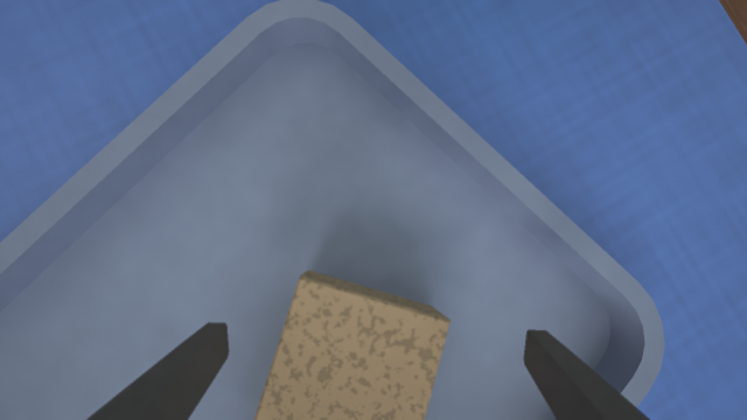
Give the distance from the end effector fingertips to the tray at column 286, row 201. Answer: 66 millimeters in a straight line.
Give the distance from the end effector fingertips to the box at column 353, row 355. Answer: 9 millimeters in a straight line.
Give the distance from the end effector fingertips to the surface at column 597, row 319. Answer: 101 millimeters in a straight line.
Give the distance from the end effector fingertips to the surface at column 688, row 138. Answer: 171 millimeters in a straight line.
